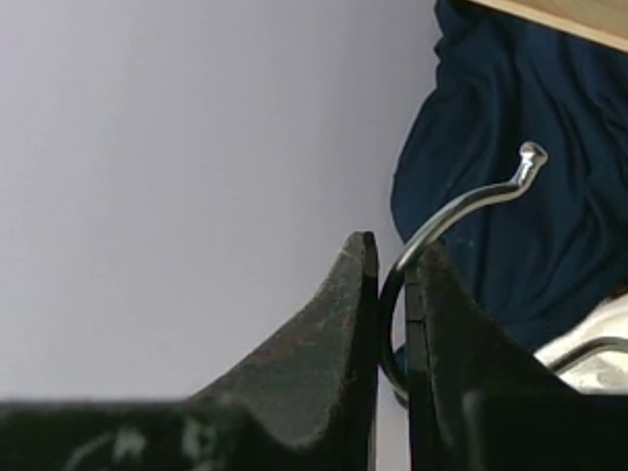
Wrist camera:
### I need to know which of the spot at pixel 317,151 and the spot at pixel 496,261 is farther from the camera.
the spot at pixel 317,151

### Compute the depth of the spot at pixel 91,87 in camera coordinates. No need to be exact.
67 cm

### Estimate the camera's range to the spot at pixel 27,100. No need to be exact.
66 cm

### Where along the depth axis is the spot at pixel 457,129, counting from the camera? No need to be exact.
69 cm

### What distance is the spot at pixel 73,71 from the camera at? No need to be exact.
67 cm

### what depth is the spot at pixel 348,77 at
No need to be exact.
73 cm

